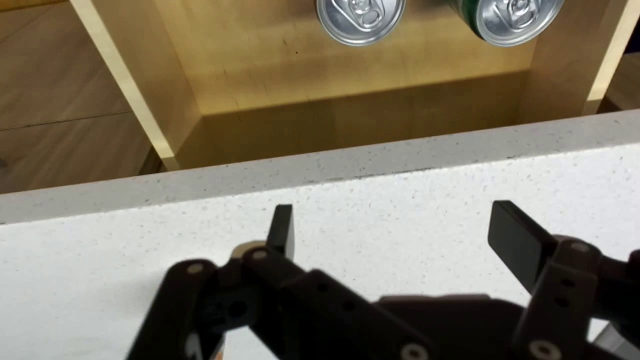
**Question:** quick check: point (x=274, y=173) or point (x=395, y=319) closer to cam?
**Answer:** point (x=395, y=319)

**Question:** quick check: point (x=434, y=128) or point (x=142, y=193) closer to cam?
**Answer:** point (x=142, y=193)

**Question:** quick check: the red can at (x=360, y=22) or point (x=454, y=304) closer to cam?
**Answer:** point (x=454, y=304)

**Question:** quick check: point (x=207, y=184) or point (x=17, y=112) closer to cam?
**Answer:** point (x=207, y=184)

